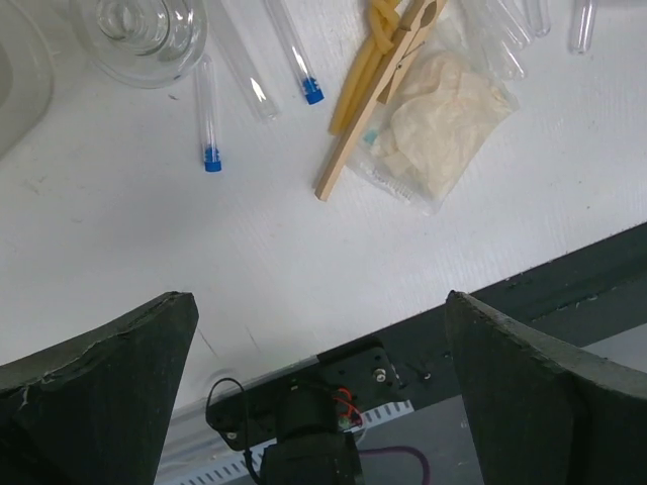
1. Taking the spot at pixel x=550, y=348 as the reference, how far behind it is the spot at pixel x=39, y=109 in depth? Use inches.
8.9 in
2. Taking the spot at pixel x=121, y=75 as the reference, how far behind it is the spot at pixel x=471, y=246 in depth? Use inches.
3.8 in
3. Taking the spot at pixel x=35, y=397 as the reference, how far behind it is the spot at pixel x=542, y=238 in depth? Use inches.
13.7 in
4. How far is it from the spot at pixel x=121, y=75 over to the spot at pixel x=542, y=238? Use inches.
15.2 in
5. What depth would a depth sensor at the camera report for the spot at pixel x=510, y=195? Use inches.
15.5 in
